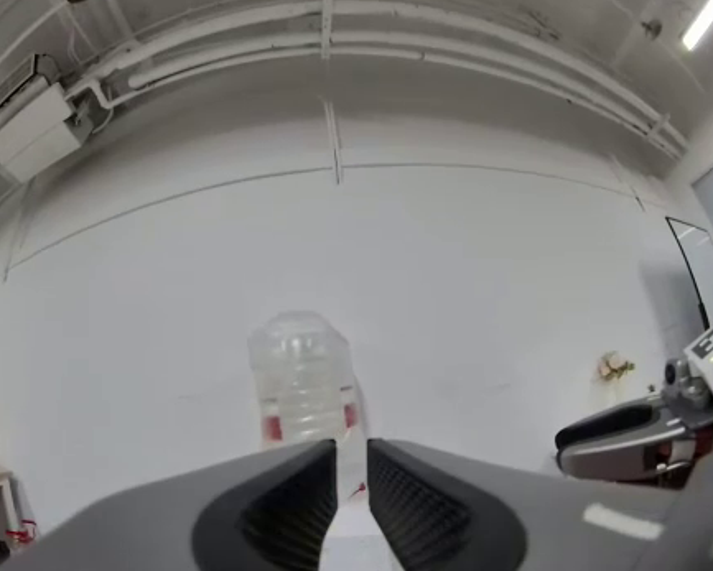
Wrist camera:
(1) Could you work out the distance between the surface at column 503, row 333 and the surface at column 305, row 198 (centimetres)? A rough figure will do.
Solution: Estimated: 99 cm.
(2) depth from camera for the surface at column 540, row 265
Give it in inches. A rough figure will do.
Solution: About 39 in.
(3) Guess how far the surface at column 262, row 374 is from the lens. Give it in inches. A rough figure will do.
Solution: Around 21 in.
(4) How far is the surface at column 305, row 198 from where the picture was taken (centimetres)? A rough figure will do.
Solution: It's roughly 107 cm from the lens.
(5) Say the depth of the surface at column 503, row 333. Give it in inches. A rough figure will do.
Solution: I'd say 34 in.
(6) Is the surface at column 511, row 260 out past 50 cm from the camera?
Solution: yep
